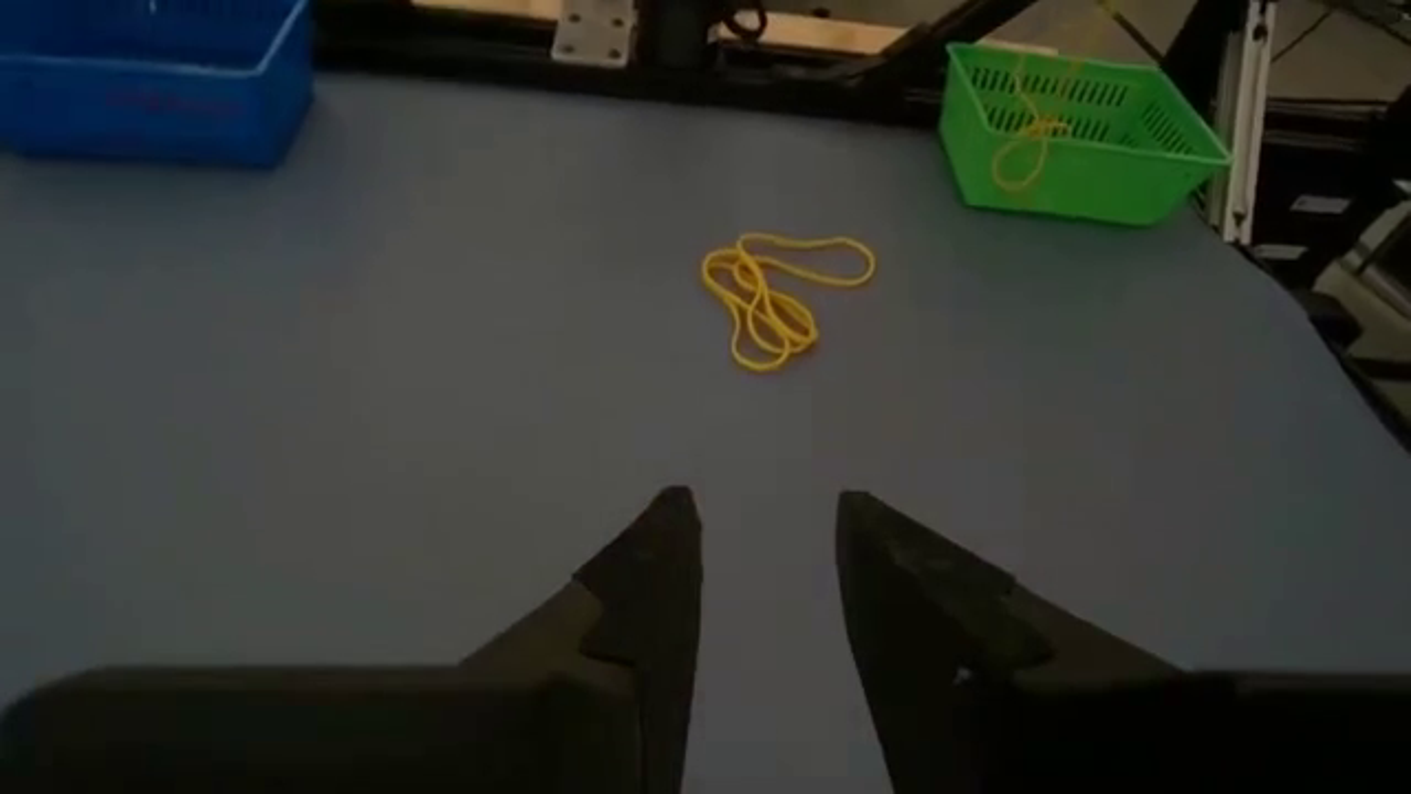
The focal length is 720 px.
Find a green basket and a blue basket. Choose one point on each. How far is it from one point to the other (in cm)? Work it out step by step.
Green basket: pixel (1125, 106), depth ≈ 49.7 cm
Blue basket: pixel (139, 78), depth ≈ 32.8 cm
Difference across the image ≈ 55.9 cm
Depth difference = 49.7 - 32.8 = 16.9 cm
Straight-line distance = sqrt(difference across the image^2 + depth difference^2) = sqrt(55.9^2 + 16.9^2) = 58.4 cm
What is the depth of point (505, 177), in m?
0.40
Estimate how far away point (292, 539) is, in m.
0.24
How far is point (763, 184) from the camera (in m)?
0.43
